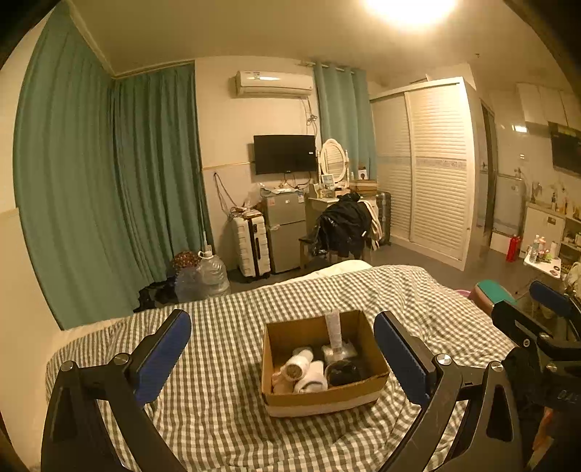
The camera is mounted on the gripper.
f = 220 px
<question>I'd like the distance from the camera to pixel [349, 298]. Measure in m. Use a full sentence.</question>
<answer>Pixel [349, 298] is at a depth of 0.69 metres.</answer>
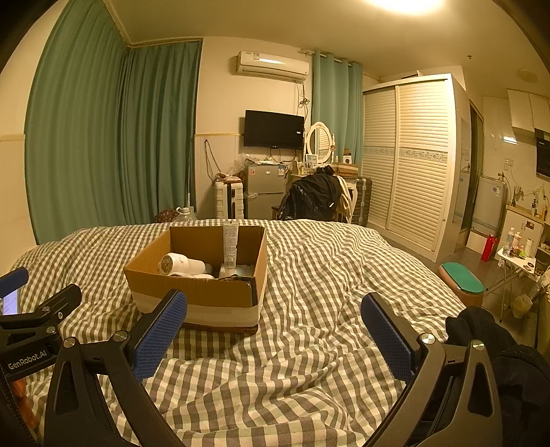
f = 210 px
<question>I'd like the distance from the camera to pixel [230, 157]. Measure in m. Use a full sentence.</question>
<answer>Pixel [230, 157] is at a depth of 2.33 metres.</answer>
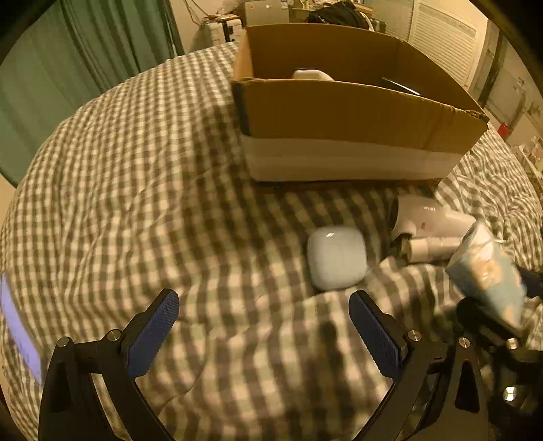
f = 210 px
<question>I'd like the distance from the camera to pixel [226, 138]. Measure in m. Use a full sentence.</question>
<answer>Pixel [226, 138] is at a depth of 0.23 metres.</answer>
